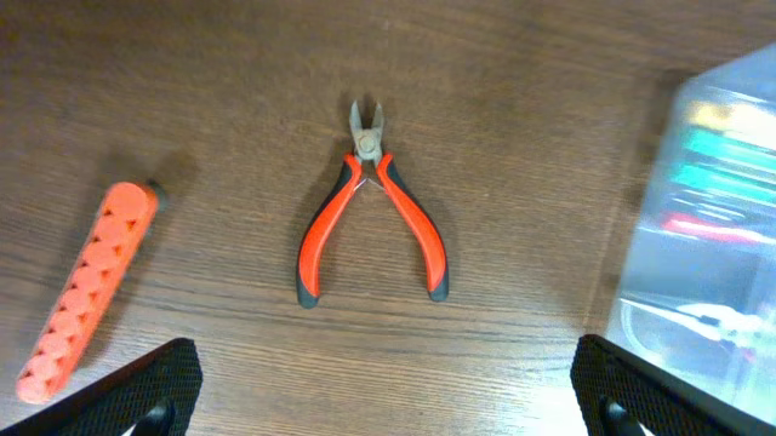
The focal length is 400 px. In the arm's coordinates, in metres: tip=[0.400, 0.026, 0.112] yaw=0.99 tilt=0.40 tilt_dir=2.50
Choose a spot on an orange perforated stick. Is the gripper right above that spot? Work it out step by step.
Orange perforated stick: at (130, 204)
Spot straight below the gripper: (382, 268)
Offset right in the picture: about -0.121 m
Offset up in the picture: about 0.034 m
Picture right, in the arm's axes = (cos(yaw), sin(yaw)) = (cos(0.99), sin(0.99)) = (0.549, 0.836)
Picture up, in the arm's axes = (-sin(yaw), cos(yaw)) = (-0.836, 0.549)
Move = offset right * picture right + offset up * picture up = -0.121 * (0.549, 0.836) + 0.034 * (-0.836, 0.549) = (-0.095, -0.082) m
Goal = tip + move = (0.400, 0.026) + (-0.095, -0.082) = (0.305, -0.056) m
Length of the move = sqrt((-0.095)^2 + (-0.082)^2) = 0.125 m
Lined up (within 0.02 m)? 0.125 >= 0.02, so no
